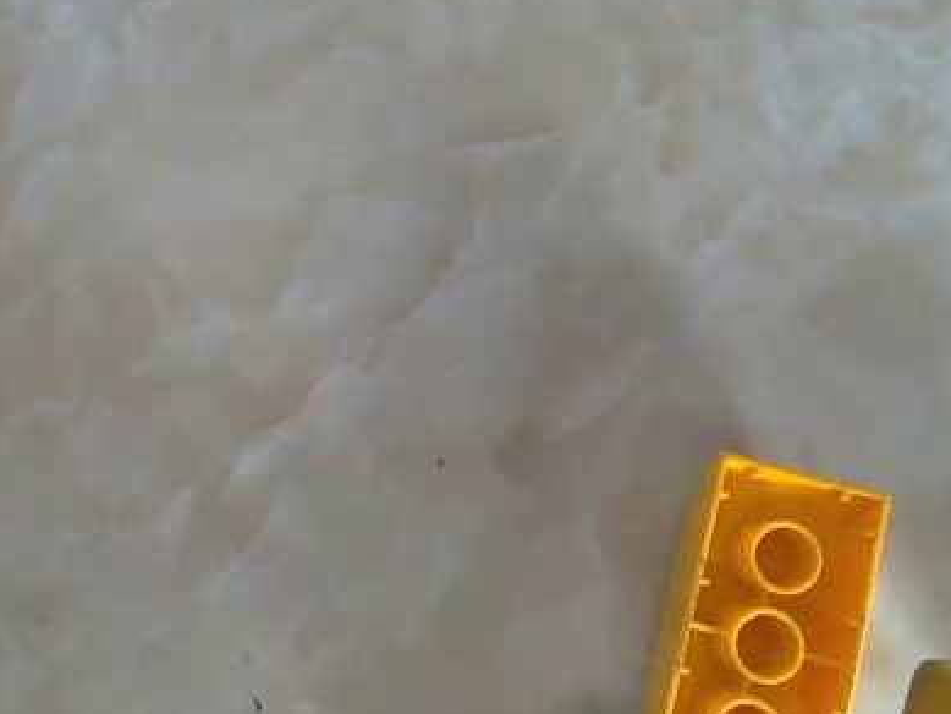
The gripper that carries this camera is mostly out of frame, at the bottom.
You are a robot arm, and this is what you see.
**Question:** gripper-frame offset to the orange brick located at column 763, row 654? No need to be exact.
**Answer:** right: 6 cm / down: 5 cm / forward: 6 cm

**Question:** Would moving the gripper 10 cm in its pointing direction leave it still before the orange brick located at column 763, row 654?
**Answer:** no

